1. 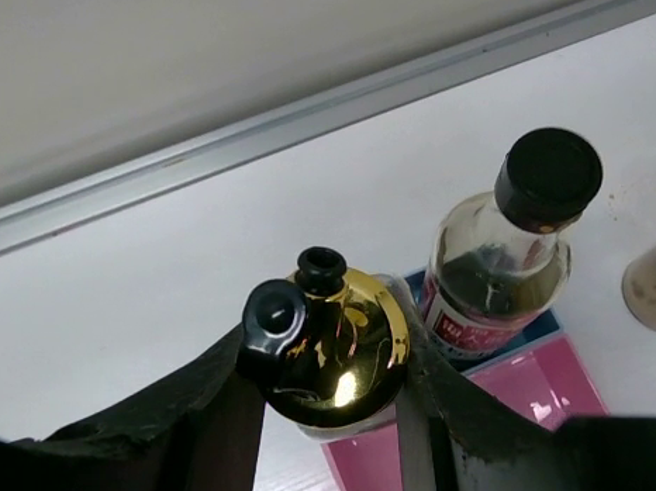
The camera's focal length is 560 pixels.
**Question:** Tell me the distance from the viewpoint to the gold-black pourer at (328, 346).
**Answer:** 12.0 centimetres

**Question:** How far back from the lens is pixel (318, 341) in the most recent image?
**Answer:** 11.9 centimetres

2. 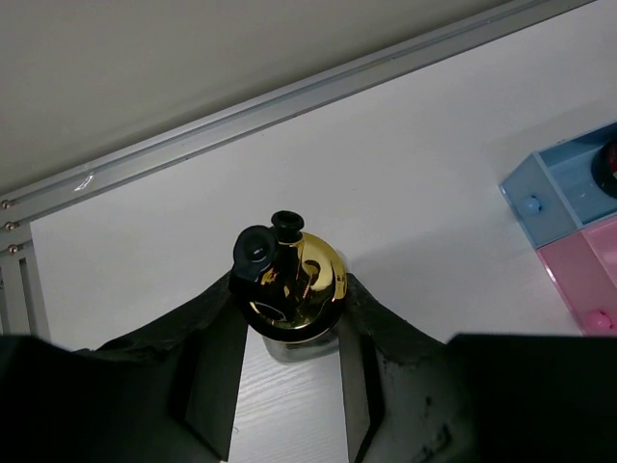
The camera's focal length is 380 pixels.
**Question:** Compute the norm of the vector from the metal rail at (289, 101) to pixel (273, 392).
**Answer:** 31.4 centimetres

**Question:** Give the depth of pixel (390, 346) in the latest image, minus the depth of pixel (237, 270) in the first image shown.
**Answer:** -37.0 centimetres

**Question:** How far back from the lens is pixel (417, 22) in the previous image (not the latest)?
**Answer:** 48.2 centimetres

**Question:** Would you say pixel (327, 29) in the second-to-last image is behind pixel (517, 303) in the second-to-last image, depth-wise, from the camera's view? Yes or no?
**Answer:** yes

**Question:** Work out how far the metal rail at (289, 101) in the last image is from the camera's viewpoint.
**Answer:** 44.0 centimetres

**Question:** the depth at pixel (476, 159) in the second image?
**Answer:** 39.8 centimetres

